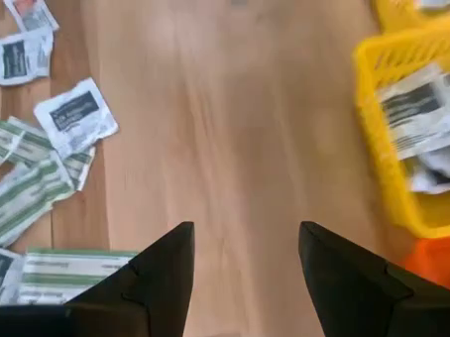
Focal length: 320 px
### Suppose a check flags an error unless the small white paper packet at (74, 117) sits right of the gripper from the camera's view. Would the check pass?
no

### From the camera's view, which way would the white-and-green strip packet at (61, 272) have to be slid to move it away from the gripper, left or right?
left

